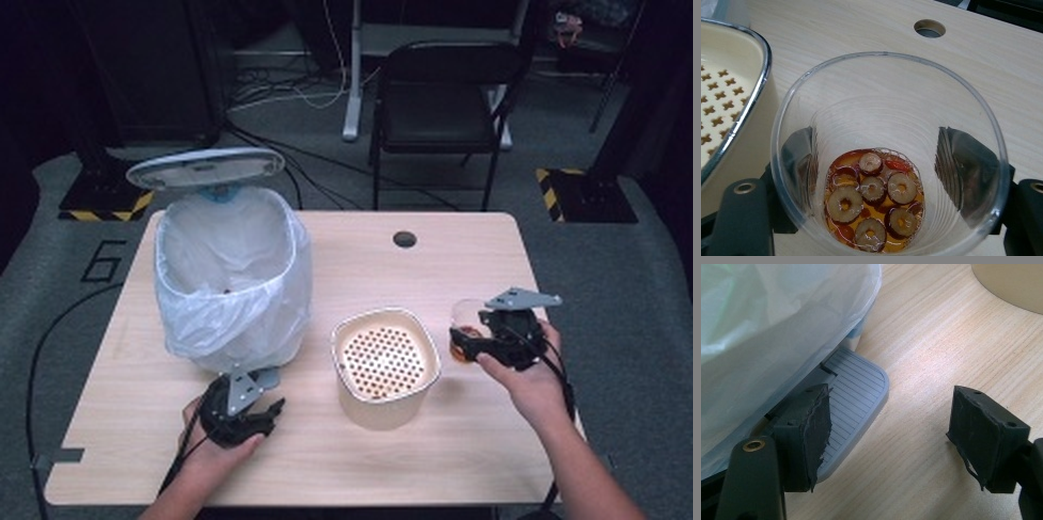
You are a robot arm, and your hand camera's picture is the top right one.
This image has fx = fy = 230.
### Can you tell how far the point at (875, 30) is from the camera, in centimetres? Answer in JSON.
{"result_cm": 35.7}

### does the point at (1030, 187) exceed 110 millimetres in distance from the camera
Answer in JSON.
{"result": false}

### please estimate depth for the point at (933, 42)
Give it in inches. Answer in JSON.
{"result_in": 13.7}

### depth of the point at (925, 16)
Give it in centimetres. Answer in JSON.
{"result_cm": 38.5}

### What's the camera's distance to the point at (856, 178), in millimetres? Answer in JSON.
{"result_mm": 99}

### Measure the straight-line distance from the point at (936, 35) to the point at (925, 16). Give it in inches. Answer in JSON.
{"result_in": 1.7}

